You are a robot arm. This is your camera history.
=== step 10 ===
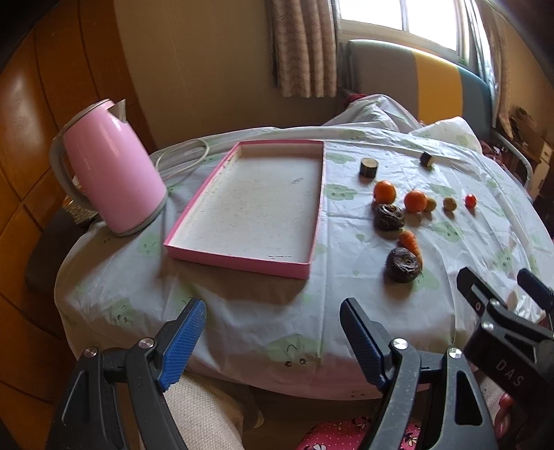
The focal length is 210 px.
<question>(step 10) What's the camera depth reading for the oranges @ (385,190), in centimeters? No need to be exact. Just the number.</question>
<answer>28</answer>
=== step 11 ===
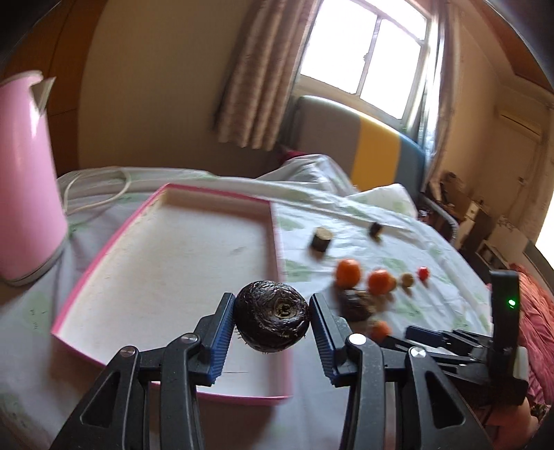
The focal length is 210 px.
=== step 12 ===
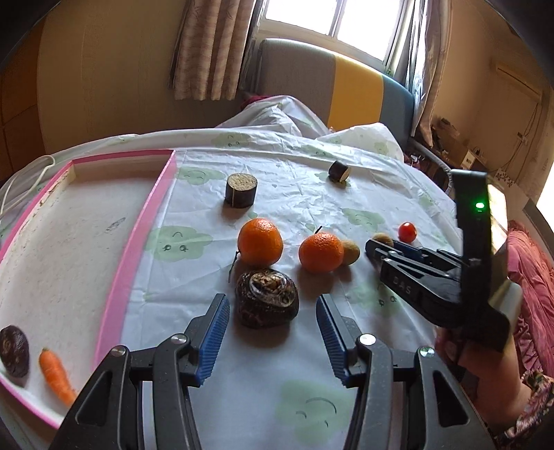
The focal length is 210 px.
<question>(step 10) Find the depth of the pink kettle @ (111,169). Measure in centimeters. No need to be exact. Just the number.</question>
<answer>25</answer>
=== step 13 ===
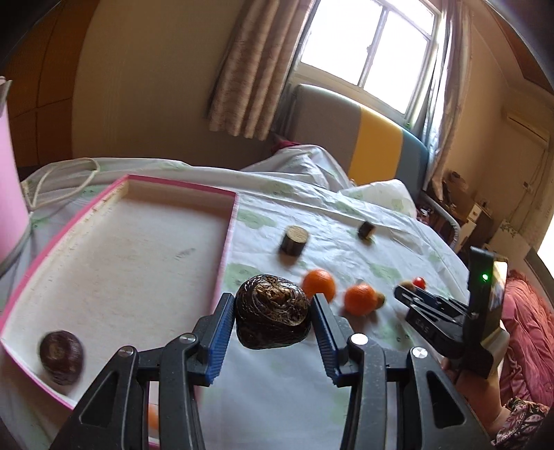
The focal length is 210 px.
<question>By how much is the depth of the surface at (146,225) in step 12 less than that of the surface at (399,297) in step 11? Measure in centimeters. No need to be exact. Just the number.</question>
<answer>12</answer>
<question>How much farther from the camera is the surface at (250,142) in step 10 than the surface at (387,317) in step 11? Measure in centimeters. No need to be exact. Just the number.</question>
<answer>18</answer>
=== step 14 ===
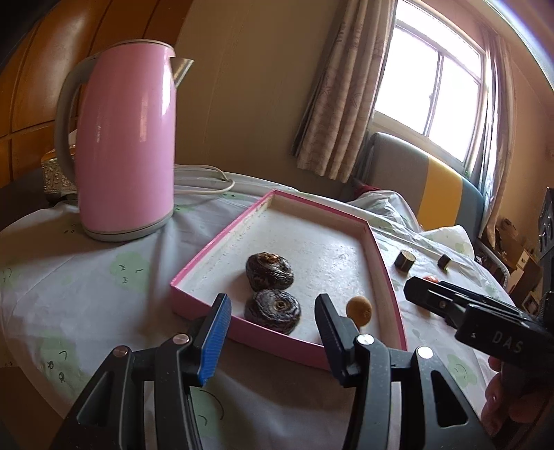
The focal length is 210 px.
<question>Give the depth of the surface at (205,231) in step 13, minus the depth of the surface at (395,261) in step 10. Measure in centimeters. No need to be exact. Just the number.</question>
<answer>5</answer>
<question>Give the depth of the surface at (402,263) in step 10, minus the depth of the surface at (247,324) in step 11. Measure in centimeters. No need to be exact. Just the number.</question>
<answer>11</answer>
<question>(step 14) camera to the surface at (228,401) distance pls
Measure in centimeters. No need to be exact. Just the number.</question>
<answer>10</answer>
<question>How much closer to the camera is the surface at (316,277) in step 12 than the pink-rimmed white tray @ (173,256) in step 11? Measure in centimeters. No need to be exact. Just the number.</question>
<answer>4</answer>
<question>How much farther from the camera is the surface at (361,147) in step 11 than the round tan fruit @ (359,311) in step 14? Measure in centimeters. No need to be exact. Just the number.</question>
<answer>95</answer>
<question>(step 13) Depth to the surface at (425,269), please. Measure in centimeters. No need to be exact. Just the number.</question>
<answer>37</answer>
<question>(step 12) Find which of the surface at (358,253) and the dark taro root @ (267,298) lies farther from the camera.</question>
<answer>surface at (358,253)</answer>
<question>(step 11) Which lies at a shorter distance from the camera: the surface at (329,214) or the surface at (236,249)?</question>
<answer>surface at (236,249)</answer>
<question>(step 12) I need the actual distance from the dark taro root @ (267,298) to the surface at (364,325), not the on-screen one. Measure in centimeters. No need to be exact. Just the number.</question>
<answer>9</answer>
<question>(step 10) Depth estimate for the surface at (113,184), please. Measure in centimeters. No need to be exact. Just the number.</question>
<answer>26</answer>
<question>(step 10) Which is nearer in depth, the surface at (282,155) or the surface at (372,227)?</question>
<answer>surface at (372,227)</answer>
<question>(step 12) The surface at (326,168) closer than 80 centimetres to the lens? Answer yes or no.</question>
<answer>Yes.</answer>
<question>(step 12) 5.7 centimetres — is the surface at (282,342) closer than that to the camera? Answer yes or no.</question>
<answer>No.</answer>
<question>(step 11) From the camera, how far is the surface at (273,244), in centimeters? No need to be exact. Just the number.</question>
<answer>27</answer>
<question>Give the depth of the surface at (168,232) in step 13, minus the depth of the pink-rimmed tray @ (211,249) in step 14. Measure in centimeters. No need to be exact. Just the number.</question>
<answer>4</answer>
